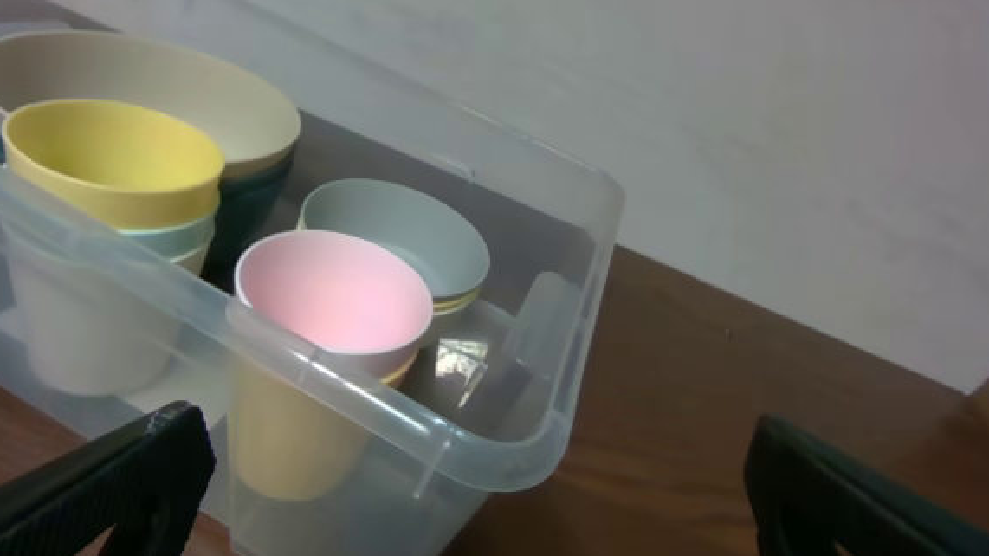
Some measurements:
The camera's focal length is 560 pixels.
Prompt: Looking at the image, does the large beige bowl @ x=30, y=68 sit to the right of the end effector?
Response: No.

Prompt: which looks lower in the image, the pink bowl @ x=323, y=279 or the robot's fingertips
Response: The robot's fingertips.

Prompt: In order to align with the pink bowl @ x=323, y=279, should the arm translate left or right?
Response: left

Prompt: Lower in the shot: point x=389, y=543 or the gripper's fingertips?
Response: Point x=389, y=543.

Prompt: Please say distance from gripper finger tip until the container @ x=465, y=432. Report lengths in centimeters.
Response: 4.2

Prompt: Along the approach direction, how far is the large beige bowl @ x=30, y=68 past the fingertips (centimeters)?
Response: 24.9

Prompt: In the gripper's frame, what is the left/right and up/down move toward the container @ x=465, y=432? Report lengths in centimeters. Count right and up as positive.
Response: (-0.1, -2.5)

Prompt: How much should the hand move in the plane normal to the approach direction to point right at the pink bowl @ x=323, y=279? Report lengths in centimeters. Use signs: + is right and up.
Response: (-6.1, -3.5)

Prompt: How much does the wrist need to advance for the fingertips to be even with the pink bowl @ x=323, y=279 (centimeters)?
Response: 13.2

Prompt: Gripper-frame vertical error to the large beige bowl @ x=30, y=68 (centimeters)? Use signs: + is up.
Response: 3.5

